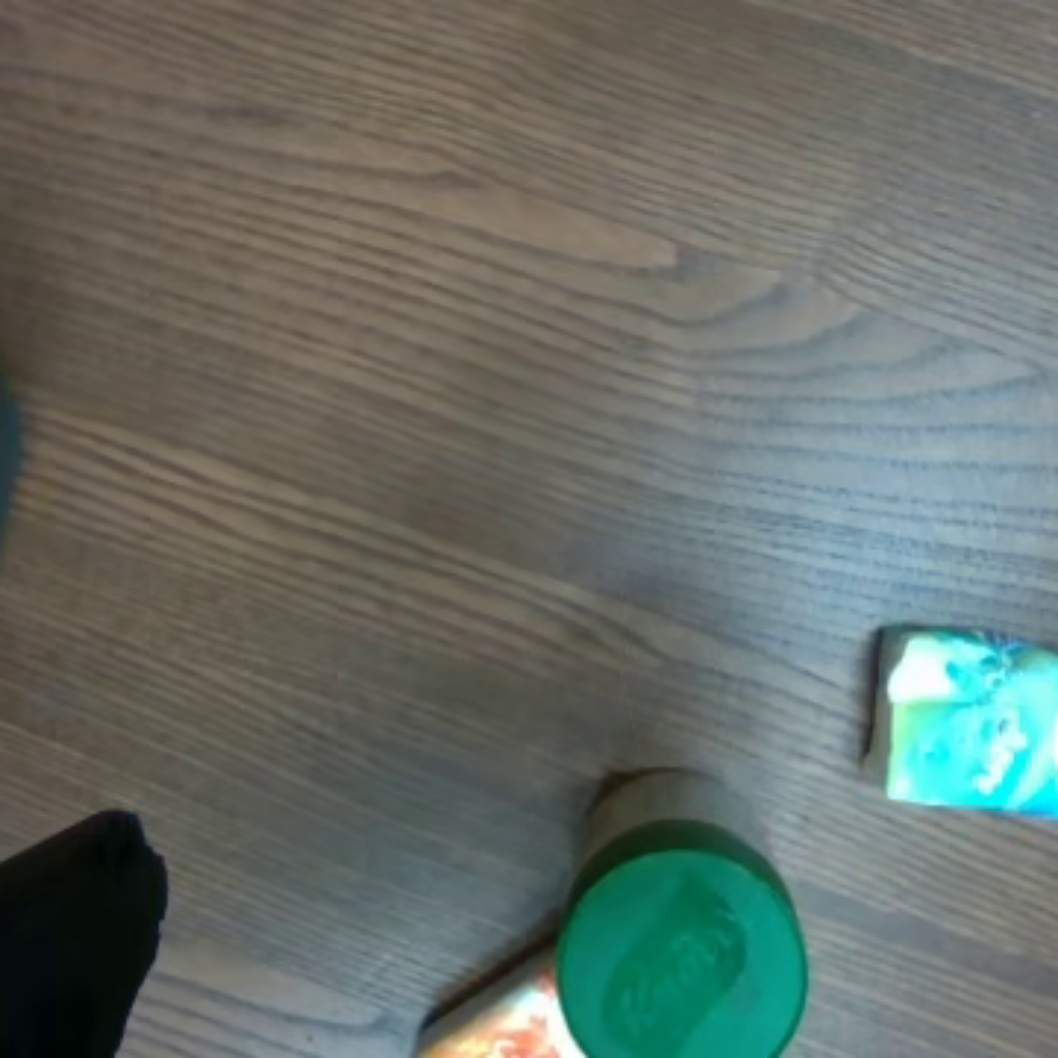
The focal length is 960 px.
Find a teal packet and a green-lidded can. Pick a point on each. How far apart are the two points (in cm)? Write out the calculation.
Teal packet: pixel (1003, 715), depth ≈ 29.4 cm
Green-lidded can: pixel (683, 959), depth ≈ 23.9 cm
Difference in the image plane ≈ 11.4 cm
Depth difference = 29.4 - 23.9 = 5.5 cm
Total distance = √(difference in the image plane² + depth difference²) = √(11.4² + 5.5²) = 12.7 cm
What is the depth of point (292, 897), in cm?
32.8
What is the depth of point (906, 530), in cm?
32.3
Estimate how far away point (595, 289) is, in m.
0.33
